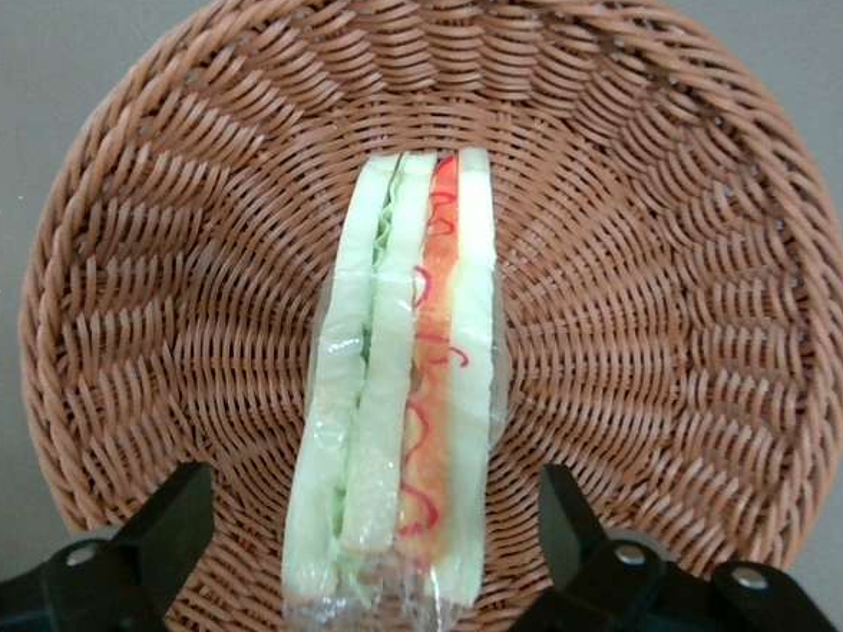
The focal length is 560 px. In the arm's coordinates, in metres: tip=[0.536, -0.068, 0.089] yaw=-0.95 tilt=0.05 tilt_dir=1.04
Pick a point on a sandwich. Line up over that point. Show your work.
Sandwich: at (396, 404)
Spot straight below the gripper: (379, 473)
Gap right in the picture ~ 0.007 m
Gap up in the picture ~ 0.027 m
Picture right, in the arm's axes = (cos(yaw), sin(yaw)) = (cos(-0.95), sin(-0.95)) = (0.582, -0.813)
Picture up, in the arm's axes = (-sin(yaw), cos(yaw)) = (0.813, 0.582)
Move = gap right * picture right + gap up * picture up = 0.007 * (0.582, -0.813) + 0.027 * (0.813, 0.582) = (0.026, 0.010) m
Target = tip + move = (0.536, -0.068) + (0.026, 0.010) = (0.562, -0.058) m
Length of the move = sqrt(0.026**2 + 0.010**2) = 0.028 m
Lined up to begin with (within 0.02 m)? 0.028 >= 0.02, so no
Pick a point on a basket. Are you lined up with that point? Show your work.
Basket: at (675, 274)
Spot straight below the gripper: (379, 473)
Gap right in the picture ~ 0.118 m
Gap up in the picture ~ 0.051 m
Picture right, in the arm's axes = (cos(yaw), sin(yaw)) = (cos(-0.95), sin(-0.95)) = (0.582, -0.813)
Picture up, in the arm's axes = (-sin(yaw), cos(yaw)) = (0.813, 0.582)
Move = gap right * picture right + gap up * picture up = 0.118 * (0.582, -0.813) + 0.051 * (0.813, 0.582) = (0.110, -0.066) m
Target = tip + move = (0.536, -0.068) + (0.110, -0.066) = (0.646, -0.134) m
Length of the move = sqrt(0.110**2 + (-0.066)**2) = 0.128 m
Lined up (within 0.02 m)? 0.128 >= 0.02, so no
